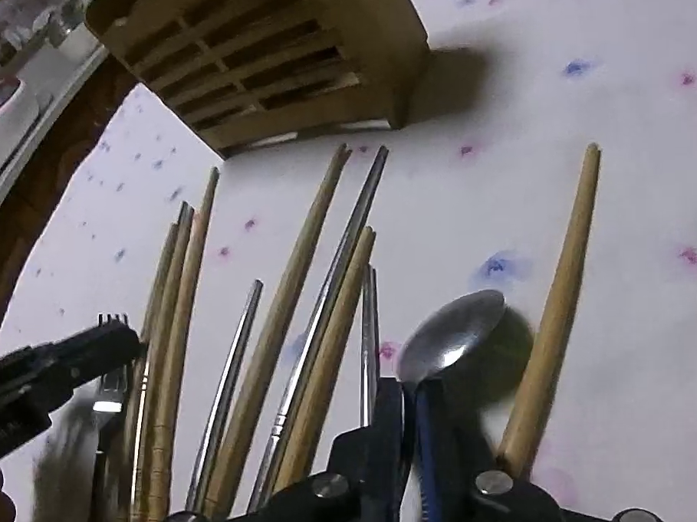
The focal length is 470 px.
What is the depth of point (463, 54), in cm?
22.0
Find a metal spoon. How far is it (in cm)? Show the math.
Location: (455, 334)
Edges: (396, 373), (503, 296)
Size in the image = sqrt((503 - 396)^2 + (373 - 296)^2) = 132 px
True size: about 3.6 cm
Distance from the camera = focal length * true size / size in the image = 470 * 3.6 / 132 = 12.8 cm
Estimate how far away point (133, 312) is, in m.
0.241
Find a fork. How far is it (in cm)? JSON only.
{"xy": [109, 406], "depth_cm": 19.8}
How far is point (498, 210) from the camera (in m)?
0.157
